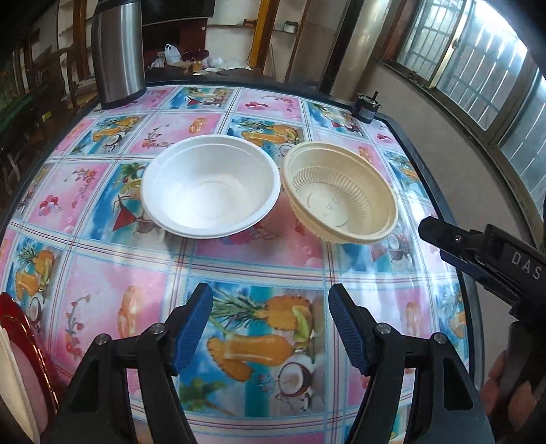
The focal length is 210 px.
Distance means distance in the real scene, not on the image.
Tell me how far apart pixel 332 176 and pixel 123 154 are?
1.013 feet

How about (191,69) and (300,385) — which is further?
(191,69)

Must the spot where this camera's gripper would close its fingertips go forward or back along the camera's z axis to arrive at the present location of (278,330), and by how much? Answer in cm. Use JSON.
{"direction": "forward", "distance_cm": 3.8}

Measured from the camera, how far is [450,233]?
104 millimetres

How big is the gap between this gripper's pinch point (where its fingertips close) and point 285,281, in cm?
6.5

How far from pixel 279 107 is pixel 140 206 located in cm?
33.0

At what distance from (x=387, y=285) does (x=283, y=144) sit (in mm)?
246

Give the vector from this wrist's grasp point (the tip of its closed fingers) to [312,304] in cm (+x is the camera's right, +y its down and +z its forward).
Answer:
(3.8, 3.3, 5.5)

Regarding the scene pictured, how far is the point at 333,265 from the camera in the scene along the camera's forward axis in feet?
0.692

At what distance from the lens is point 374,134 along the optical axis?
406 millimetres

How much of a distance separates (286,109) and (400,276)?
1.203 feet

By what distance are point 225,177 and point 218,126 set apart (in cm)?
13.1

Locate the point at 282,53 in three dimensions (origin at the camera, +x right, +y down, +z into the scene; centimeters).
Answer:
(10.4, -172.1, 149.3)

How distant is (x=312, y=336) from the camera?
170 millimetres

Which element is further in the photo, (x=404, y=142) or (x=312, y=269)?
(x=404, y=142)

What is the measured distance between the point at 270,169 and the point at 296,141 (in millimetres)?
151

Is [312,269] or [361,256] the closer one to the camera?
[312,269]

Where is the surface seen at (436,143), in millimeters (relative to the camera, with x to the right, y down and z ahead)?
(988, -528, 886)

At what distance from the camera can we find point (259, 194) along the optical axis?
7.99 inches

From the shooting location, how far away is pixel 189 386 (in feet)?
0.420

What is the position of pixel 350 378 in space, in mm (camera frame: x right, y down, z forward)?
(74, 138, 152)

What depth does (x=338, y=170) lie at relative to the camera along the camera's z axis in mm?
268

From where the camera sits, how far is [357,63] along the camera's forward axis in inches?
49.50

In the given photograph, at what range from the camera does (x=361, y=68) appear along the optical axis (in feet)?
4.312

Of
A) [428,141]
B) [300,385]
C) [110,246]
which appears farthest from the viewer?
[428,141]

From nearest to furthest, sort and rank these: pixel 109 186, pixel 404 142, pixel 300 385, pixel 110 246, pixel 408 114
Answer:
pixel 300 385 → pixel 110 246 → pixel 109 186 → pixel 404 142 → pixel 408 114

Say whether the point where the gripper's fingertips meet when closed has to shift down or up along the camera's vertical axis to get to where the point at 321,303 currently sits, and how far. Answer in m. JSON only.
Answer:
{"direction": "down", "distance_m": 0.033}
